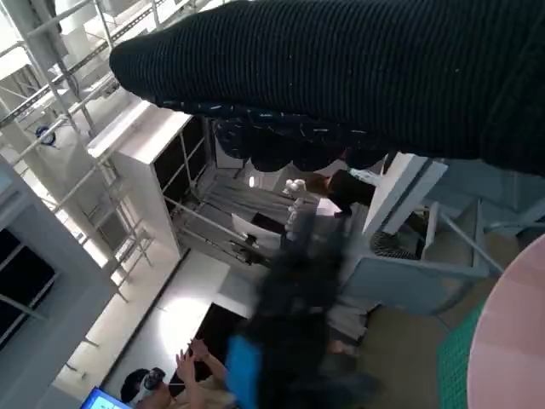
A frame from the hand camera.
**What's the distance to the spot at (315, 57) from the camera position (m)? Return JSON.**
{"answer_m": 0.06}

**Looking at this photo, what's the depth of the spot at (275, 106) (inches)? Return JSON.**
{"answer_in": 3}

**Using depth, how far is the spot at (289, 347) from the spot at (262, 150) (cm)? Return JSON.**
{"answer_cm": 15}

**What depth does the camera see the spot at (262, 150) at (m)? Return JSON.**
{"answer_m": 0.11}

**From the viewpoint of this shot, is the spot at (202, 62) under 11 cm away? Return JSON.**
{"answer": true}

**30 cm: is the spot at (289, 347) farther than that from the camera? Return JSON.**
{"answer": false}

